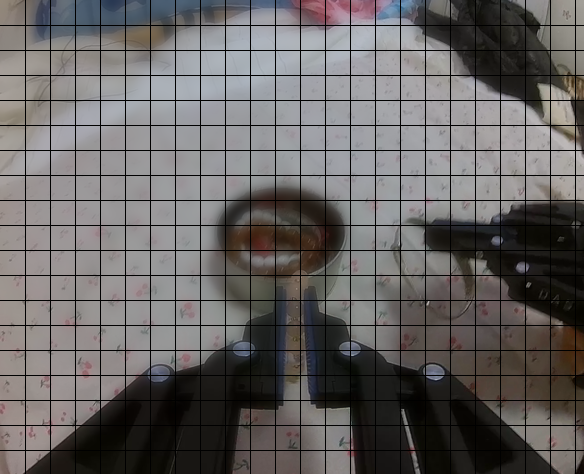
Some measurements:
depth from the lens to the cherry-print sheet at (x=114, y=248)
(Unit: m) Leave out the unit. 0.226
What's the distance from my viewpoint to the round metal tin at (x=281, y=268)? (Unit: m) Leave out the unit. 0.195
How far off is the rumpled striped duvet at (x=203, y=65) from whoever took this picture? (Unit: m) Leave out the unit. 0.476
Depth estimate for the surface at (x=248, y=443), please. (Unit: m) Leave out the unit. 0.141
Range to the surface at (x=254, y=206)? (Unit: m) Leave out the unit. 0.235
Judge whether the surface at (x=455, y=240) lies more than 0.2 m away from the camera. no
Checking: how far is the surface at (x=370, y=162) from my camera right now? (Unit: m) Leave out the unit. 0.313
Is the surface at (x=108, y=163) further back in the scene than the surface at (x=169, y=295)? yes
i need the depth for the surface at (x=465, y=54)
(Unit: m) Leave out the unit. 0.574
